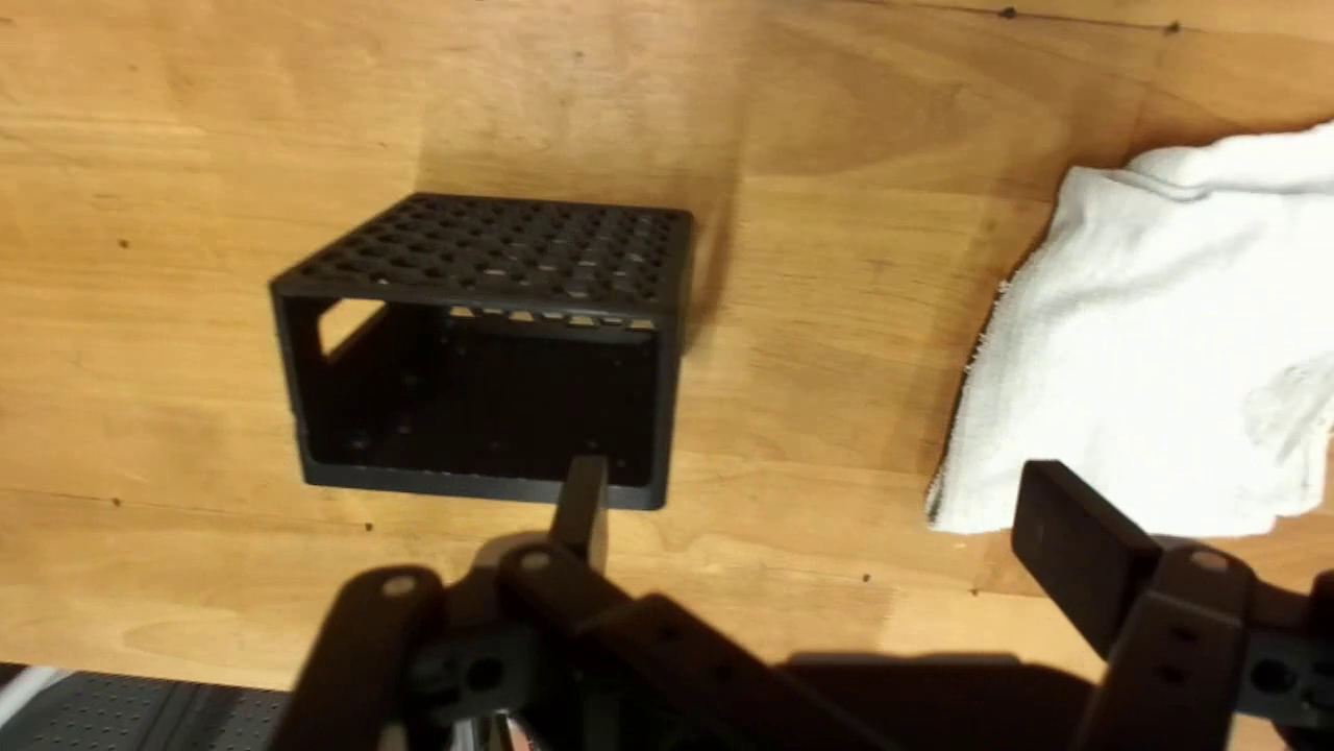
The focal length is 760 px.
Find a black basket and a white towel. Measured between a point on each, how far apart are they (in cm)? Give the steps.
Black basket: at (502, 373), depth: about 35.5 cm
White towel: at (1151, 371), depth: about 36.6 cm
Gap across the image: about 30.8 cm
Depth gap = 36.6 - 35.5 = 1.1 cm
Distance = sqrt(gap across the image^2 + depth gap^2) = sqrt(30.8^2 + 1.1^2) = 30.8 cm
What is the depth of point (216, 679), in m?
0.529
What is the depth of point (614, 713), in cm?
9.6
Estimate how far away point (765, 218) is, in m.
0.363
